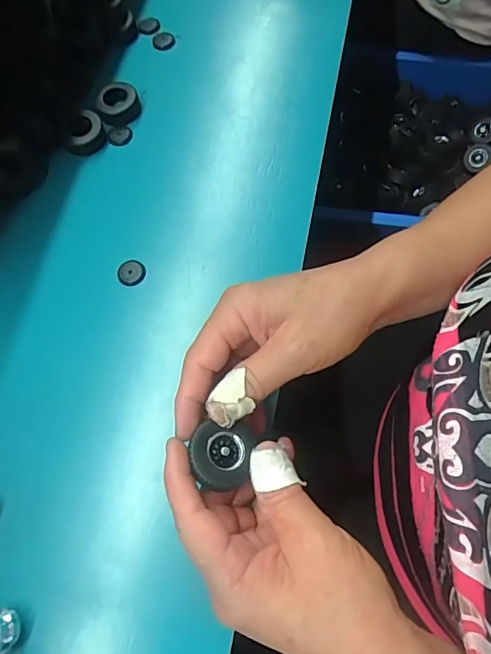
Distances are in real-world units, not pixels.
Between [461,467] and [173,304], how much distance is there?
21.7cm

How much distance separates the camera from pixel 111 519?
288 millimetres

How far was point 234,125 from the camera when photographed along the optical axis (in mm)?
404

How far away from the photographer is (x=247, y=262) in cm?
34.7

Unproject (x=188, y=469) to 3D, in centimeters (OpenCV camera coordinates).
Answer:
(-2.9, 7.4, 23.5)

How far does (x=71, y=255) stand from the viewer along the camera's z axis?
37.8cm

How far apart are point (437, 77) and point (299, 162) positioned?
462mm

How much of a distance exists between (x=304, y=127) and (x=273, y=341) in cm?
23.4

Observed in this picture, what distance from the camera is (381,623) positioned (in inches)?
7.72

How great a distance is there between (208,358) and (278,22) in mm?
403

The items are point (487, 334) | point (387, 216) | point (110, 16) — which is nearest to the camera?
point (487, 334)

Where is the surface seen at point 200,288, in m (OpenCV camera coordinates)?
(-0.034, -0.029, 0.343)

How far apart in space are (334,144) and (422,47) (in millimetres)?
197

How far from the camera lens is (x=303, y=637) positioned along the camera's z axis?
19.2 centimetres

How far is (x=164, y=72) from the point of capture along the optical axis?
0.450 meters

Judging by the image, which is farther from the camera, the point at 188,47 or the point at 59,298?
the point at 188,47

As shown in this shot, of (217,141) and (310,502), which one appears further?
(217,141)

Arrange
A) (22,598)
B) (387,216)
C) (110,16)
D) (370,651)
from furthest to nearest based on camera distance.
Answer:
(387,216), (110,16), (22,598), (370,651)

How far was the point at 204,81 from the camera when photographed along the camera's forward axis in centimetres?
44.1

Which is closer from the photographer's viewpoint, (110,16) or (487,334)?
(487,334)

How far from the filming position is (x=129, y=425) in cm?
31.3

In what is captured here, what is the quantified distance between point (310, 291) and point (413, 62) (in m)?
0.631

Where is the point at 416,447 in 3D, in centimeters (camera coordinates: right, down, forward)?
(11.3, 7.9, 29.8)
